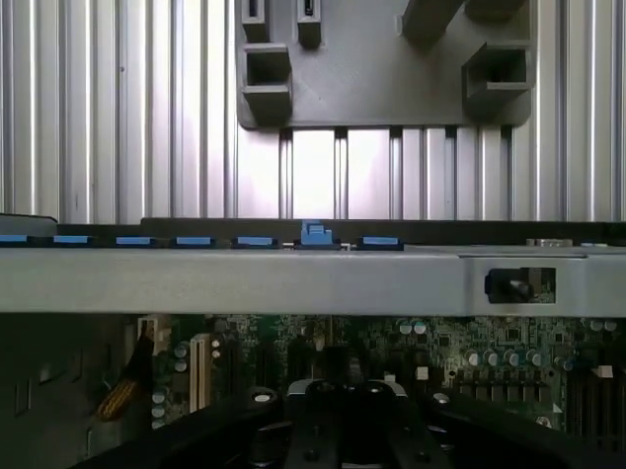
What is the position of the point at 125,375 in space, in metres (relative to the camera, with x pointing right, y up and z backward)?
(-0.094, -0.071, -0.193)

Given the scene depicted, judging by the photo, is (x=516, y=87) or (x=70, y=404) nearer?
(x=70, y=404)

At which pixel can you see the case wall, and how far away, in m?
(245, 279), 0.105 m

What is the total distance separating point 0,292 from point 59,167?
0.207 metres

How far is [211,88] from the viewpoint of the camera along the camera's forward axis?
277 millimetres

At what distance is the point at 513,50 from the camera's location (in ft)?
0.769

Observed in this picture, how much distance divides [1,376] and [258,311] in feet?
0.368

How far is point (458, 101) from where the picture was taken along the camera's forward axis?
271 millimetres

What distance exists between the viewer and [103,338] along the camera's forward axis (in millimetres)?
211

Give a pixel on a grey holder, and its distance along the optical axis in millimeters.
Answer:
(382, 68), 271 millimeters

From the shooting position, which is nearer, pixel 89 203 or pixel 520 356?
pixel 520 356

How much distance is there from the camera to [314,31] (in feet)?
0.842

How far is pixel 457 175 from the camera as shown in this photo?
0.276 metres

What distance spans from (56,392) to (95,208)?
142 millimetres

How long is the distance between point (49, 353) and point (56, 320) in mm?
14

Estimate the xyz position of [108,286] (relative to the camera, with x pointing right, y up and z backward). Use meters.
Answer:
(-0.055, -0.014, -0.105)

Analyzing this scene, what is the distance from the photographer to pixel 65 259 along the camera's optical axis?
105mm

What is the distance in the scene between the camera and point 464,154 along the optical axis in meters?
0.276

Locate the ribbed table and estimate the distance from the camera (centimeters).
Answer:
(126, 107), 27.7 centimeters

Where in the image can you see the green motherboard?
[471, 353]

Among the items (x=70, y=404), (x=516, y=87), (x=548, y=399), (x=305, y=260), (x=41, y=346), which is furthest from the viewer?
(x=548, y=399)
